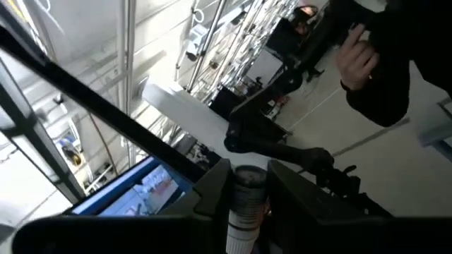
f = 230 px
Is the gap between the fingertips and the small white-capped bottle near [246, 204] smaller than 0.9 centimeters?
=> no
